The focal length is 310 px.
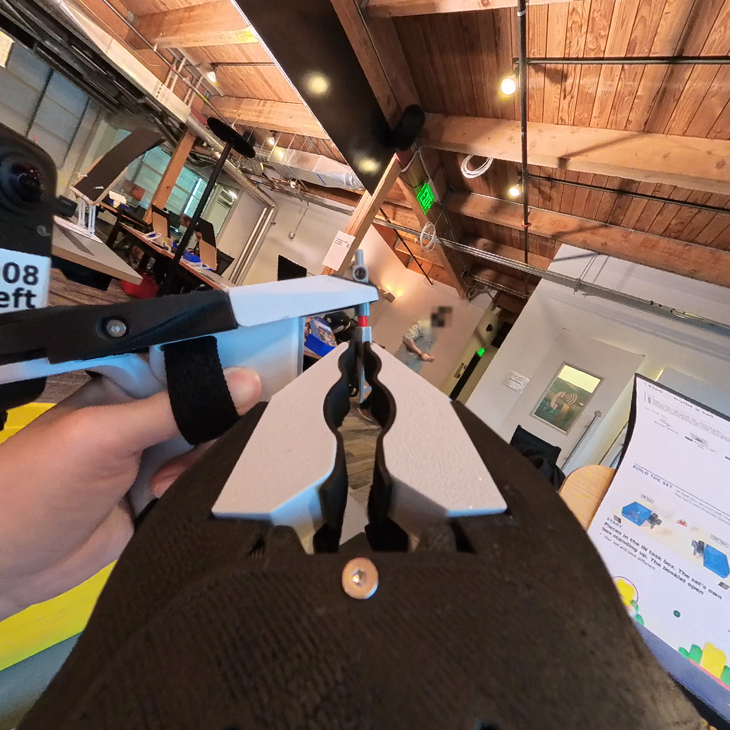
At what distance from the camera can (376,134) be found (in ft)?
10.010

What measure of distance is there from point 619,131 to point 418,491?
3.694 metres

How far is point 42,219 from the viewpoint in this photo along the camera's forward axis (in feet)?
0.460

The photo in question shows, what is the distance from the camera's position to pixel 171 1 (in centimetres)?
384.2

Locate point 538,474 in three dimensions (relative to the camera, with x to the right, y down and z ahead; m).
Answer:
(0.041, 0.026, 0.072)

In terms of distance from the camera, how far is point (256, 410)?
3.58 inches

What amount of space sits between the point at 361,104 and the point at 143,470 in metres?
3.550

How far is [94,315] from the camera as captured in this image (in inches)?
3.87

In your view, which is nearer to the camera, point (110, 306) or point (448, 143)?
point (110, 306)

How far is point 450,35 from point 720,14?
5.508ft

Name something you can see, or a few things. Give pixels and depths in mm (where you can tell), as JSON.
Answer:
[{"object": "person", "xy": [418, 347]}, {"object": "thin toy axle assembly", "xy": [362, 321], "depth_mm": 144}, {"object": "curved white instruction sheet", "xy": [679, 494], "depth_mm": 378}]

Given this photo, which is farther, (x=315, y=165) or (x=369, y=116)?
(x=315, y=165)

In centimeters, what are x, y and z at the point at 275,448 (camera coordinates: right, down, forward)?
(-2.3, 2.1, 7.8)

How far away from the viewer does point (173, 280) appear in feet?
11.239

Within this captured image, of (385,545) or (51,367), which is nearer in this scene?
(51,367)

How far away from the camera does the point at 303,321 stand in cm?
14.8

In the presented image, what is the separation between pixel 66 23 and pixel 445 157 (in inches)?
207.22

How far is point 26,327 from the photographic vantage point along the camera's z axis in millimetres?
98
